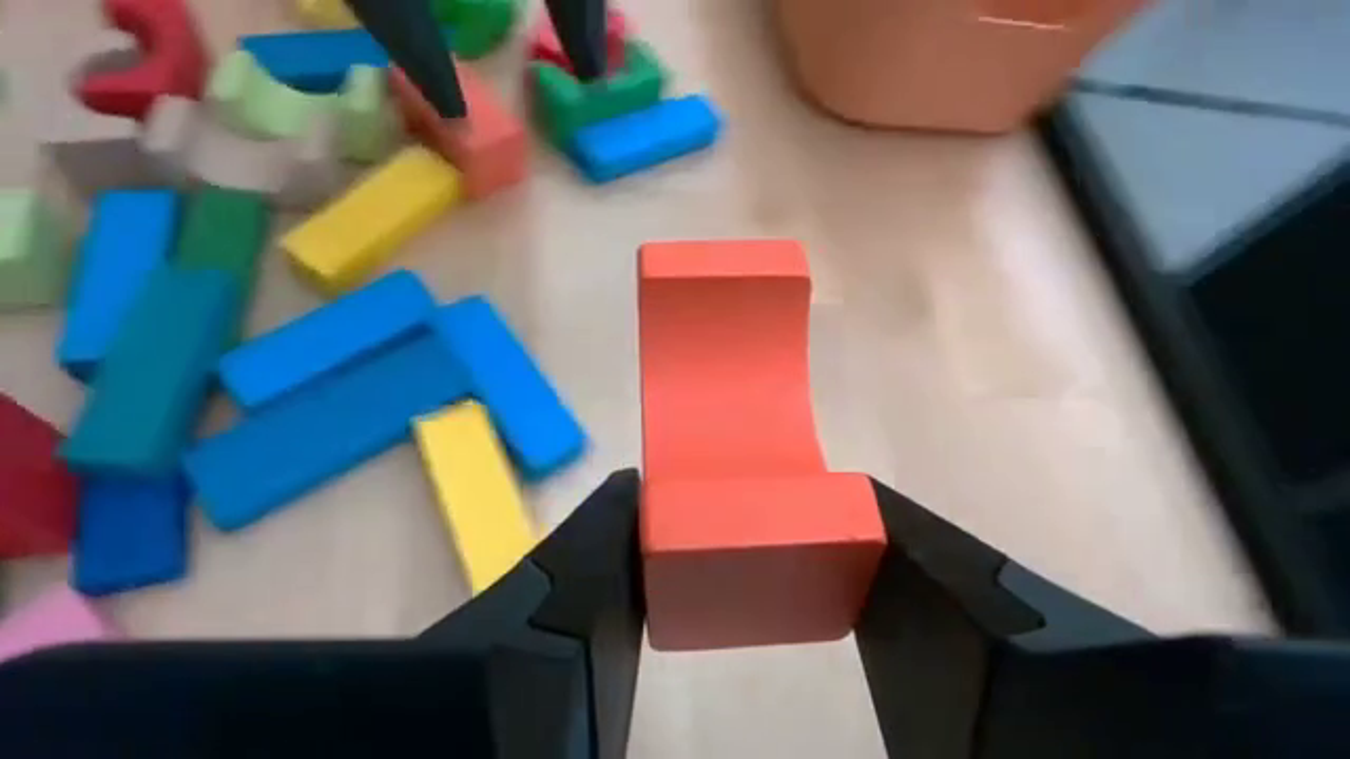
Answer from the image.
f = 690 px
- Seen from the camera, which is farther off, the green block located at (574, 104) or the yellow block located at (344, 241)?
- Looks like the green block.
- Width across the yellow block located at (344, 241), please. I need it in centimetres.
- I'd say 2.9 centimetres.
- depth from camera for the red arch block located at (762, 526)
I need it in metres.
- I'd say 0.082 metres.
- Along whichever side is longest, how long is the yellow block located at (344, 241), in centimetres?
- I make the yellow block located at (344, 241) about 7.4 centimetres.
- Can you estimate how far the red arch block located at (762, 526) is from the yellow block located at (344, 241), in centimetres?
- Estimated: 24.2 centimetres.
